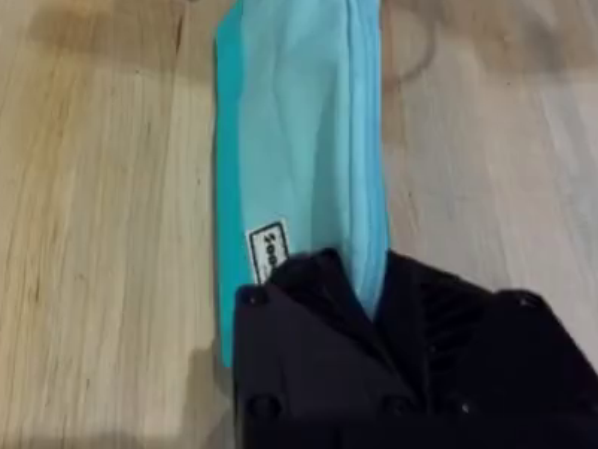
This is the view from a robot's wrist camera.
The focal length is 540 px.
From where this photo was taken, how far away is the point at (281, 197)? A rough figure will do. Looks like 0.22 m.
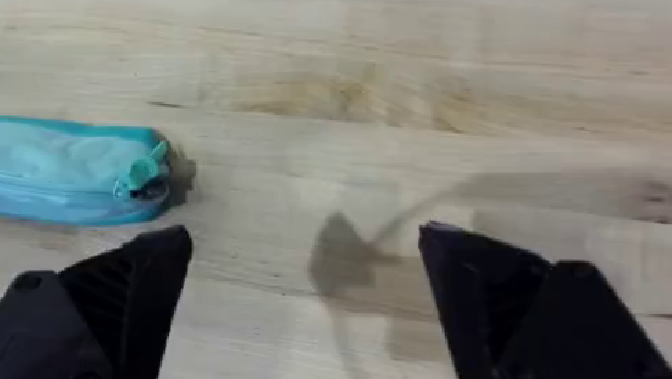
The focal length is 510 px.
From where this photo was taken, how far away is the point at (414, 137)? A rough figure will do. Looks like 0.37 m.
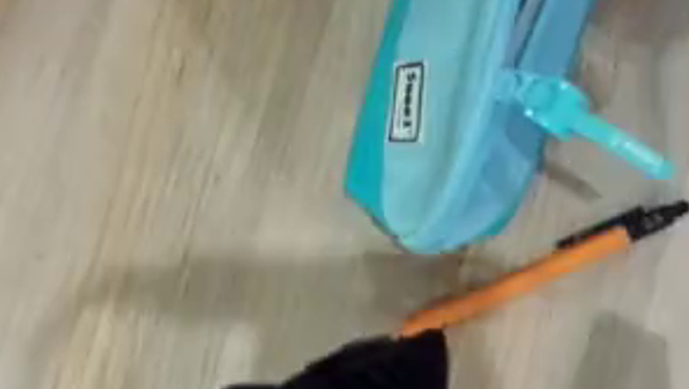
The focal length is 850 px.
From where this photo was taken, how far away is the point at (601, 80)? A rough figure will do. Looks like 0.40 m.
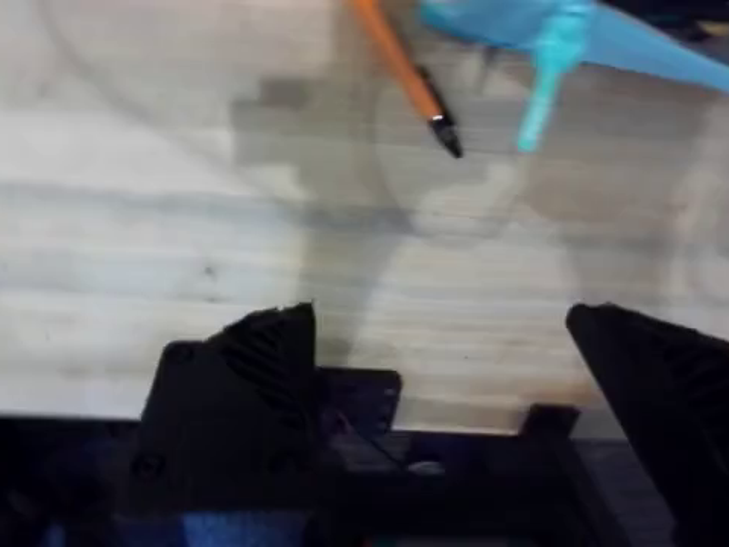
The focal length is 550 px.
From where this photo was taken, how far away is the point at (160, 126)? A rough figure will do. Looks like 0.35 m.
